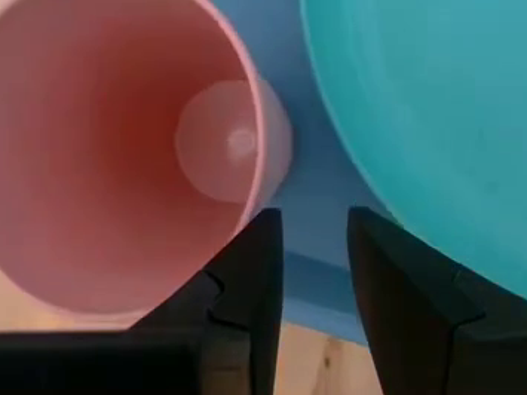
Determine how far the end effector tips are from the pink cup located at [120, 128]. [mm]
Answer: 96 millimeters
